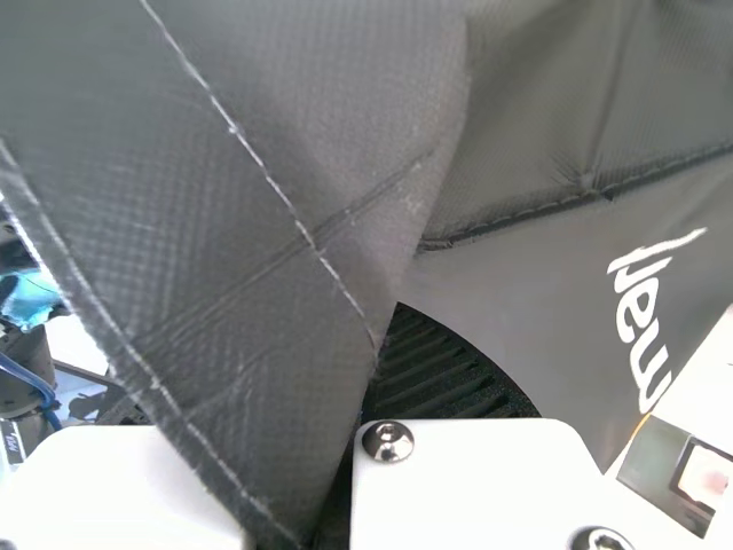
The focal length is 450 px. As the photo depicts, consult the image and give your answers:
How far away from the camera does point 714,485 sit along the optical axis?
30.2cm

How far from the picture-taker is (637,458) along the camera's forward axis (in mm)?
353

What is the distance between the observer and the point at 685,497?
0.314 meters

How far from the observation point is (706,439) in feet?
1.035

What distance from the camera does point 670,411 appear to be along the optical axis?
1.124 ft

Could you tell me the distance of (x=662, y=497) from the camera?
0.326 meters
